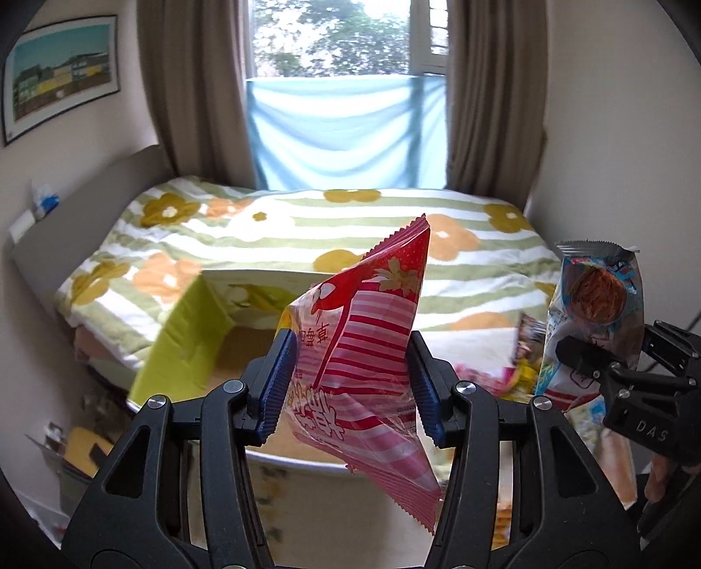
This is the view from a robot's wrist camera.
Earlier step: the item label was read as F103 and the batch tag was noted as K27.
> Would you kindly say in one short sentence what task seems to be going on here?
Grippers seem to be picking up packaged snacks, perhaps to put them in a box.
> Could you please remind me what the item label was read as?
It was F103.
> Note to self: check how much farther the flowered green-striped blanket at <306, 228> is from the camera than the open yellow-green cardboard box at <184, 345>.
approximately 27.3 in
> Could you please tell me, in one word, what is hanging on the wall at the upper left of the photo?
Picture
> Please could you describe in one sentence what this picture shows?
Black grippers hold shiny packets in a bedroom, with an open box in front of a bed and a window with curtains behind it.
